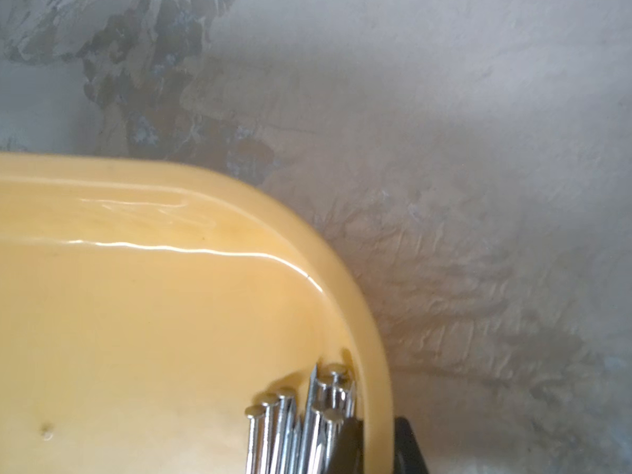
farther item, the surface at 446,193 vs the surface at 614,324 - The surface at 446,193
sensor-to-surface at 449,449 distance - 4.3 inches
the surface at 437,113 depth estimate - 4.6 inches
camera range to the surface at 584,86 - 3.6 inches
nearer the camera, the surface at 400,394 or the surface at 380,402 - The surface at 380,402
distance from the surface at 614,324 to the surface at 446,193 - 2.3 inches
